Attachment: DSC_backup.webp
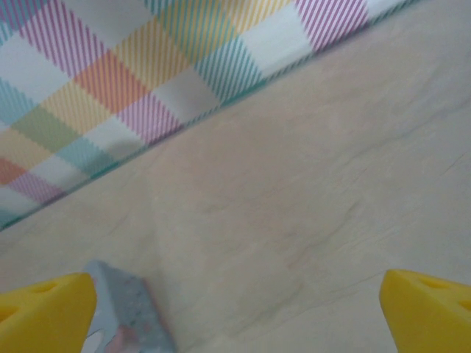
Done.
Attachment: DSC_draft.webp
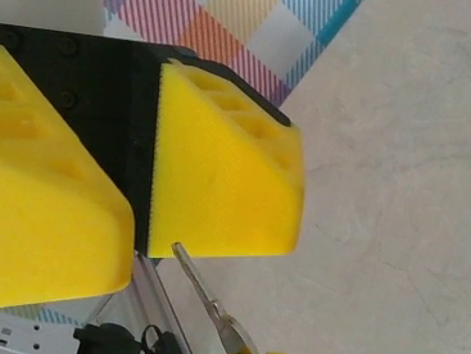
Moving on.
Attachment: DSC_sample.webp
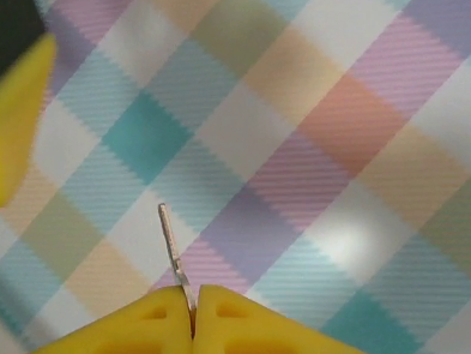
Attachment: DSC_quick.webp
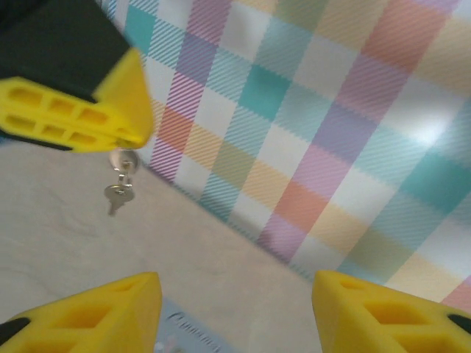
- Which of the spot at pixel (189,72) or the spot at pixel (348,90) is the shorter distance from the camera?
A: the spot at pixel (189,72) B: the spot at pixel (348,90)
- B
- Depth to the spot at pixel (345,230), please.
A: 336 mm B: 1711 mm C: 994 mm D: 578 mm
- D
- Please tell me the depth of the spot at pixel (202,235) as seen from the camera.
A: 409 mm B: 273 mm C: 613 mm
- C
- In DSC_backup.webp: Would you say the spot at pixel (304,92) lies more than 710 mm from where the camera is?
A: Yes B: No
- B
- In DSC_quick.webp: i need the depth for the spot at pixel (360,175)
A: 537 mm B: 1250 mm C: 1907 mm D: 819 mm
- A
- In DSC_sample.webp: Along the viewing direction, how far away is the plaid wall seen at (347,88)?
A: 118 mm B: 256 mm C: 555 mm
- C
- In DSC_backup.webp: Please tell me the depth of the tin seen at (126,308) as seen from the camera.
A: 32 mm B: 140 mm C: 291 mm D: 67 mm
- C
